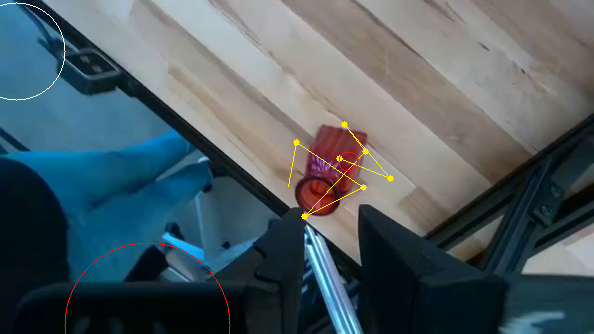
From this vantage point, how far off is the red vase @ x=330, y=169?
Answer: around 10.3 in
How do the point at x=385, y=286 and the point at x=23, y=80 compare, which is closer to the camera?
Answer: the point at x=385, y=286
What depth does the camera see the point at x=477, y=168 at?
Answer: around 11.8 in
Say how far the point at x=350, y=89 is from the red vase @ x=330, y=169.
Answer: around 3.7 in
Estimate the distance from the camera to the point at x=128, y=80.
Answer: around 14.7 in
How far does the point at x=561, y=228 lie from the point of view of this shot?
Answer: around 10.9 in
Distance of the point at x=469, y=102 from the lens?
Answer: around 11.0 in
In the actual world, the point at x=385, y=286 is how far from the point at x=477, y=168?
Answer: around 10.7 in
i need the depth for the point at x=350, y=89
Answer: around 12.0 in
